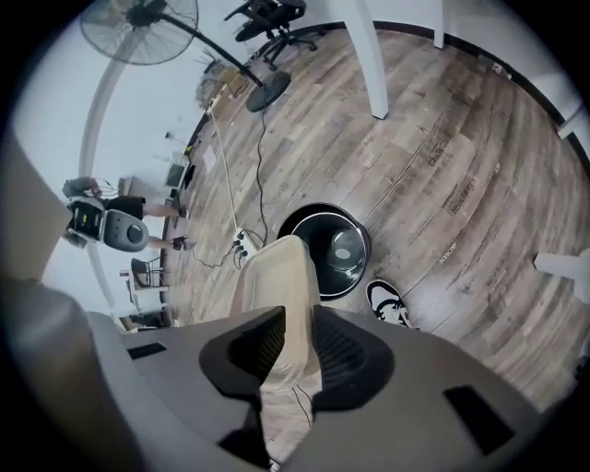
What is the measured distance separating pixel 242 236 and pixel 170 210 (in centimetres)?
127.8

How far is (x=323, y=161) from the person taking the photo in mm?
600

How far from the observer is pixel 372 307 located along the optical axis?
1.462 feet

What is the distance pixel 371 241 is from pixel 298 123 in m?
0.735

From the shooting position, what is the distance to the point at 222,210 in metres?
1.007

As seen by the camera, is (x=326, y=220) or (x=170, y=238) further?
(x=170, y=238)

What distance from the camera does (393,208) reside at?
18.17 inches

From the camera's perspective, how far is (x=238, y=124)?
98.6cm

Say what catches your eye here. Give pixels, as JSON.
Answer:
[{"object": "container", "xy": [277, 277]}]

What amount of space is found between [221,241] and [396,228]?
3.590 feet

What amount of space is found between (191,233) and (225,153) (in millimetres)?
947

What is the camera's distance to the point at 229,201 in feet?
3.152

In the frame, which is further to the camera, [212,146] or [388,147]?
[212,146]

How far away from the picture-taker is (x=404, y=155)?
42.9 centimetres

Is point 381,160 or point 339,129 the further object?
point 339,129

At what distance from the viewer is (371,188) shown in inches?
19.70

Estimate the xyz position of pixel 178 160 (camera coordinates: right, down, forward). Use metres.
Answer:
(-1.594, -1.018, 1.410)

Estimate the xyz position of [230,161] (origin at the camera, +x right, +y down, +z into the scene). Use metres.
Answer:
(-0.545, -0.605, 0.990)
